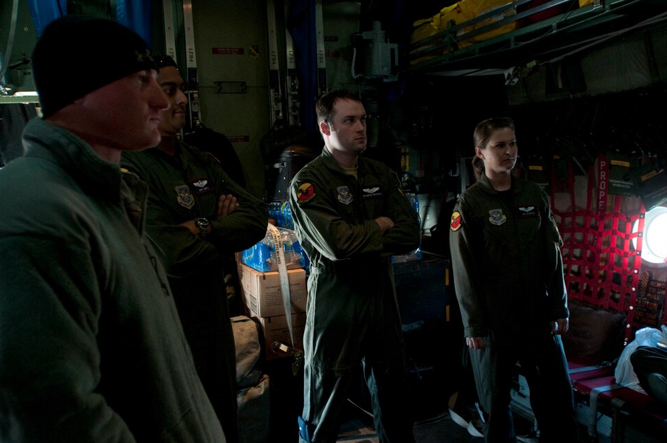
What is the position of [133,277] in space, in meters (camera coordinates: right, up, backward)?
(-0.39, -0.11, -0.92)

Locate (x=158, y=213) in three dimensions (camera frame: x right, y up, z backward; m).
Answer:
(-0.81, 0.04, -2.19)

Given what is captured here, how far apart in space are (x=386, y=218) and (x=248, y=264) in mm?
1734

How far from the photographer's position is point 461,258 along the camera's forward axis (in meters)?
2.98

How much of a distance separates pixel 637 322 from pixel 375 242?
2.55 meters

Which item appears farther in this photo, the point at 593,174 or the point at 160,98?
the point at 593,174

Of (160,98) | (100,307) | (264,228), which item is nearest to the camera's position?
(100,307)

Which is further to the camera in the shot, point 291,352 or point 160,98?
point 291,352

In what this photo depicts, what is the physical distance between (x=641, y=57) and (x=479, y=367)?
9.18ft

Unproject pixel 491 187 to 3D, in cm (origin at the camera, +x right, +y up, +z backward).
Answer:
(102, 22, -308)

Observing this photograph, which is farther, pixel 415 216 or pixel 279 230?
pixel 279 230

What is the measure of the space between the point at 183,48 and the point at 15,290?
461 cm

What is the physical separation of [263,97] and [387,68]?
1.37 meters

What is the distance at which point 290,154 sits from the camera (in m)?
4.41

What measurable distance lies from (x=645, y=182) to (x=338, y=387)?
289 cm

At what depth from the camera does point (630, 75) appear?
3872 millimetres

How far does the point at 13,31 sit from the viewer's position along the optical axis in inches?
100

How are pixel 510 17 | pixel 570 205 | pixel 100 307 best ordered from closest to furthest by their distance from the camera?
pixel 100 307, pixel 510 17, pixel 570 205

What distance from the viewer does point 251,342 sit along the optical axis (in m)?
3.44

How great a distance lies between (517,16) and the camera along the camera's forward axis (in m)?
3.43

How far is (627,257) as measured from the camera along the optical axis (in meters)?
3.84

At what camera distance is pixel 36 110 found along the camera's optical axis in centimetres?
433

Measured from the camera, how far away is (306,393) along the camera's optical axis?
2603mm
